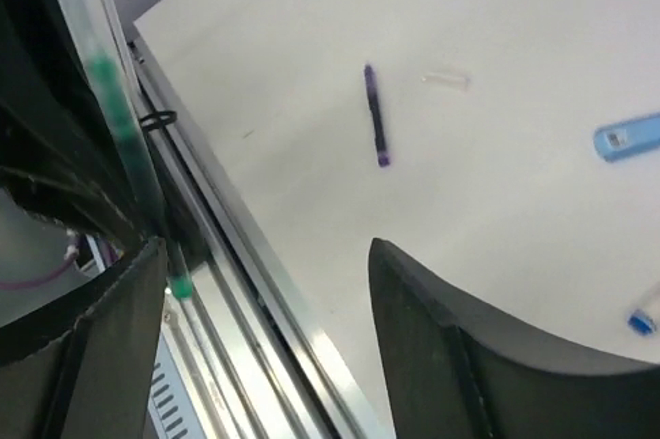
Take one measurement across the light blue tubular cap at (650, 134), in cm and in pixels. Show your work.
Physical span ≈ 2.6 cm
Edges: (645, 116), (655, 148)
Apparent span = √((655 - 645)² + (148 - 116)²) = 34 px
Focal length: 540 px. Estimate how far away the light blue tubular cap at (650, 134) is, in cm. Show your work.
Distance from the camera = focal length · physical span / apparent span = 540 · 2.6 / 34 = 41.3 cm
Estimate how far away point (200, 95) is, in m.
0.611
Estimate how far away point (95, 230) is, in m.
0.216
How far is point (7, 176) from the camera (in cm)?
21.7
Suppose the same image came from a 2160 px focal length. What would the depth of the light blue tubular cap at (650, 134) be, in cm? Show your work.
Distance from the camera = focal length · physical span / apparent span = 2160 · 2.6 / 34 = 165.2 cm
